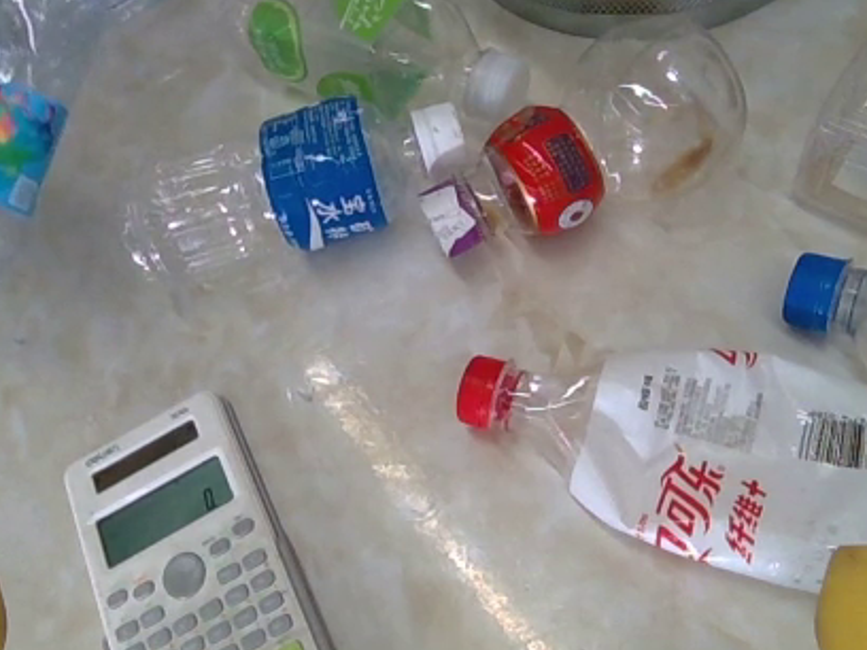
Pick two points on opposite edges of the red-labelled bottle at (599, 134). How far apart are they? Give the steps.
Actual size ~ 14.2 cm
Opposite edges: (430, 219), (732, 68)
Size in the image = sqrt((732 - 430)**2 + (219 - 68)**2) = 338 px
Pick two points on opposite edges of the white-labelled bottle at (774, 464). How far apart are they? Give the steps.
Actual size ~ 7.8 cm
Opposite edges: (743, 574), (802, 368)
Size in the image = sqrt((802 - 743)**2 + (574 - 368)**2) = 214 px
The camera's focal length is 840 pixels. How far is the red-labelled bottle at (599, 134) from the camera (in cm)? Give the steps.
Depth = focal length * actual size / size in the image = 840 * 14.2 / 338 = 35.3 cm
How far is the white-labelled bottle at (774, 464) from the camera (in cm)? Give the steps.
Depth = focal length * actual size / size in the image = 840 * 7.8 / 214 = 30.6 cm
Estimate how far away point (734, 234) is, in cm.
36.7
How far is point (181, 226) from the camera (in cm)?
37.2
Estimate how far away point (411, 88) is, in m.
0.401
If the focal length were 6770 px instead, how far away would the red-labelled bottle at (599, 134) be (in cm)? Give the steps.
Depth = focal length * actual size / size in the image = 6770 * 14.2 / 338 = 284.4 cm
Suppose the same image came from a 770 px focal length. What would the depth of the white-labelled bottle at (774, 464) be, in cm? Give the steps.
Depth = focal length * actual size / size in the image = 770 * 7.8 / 214 = 28.1 cm
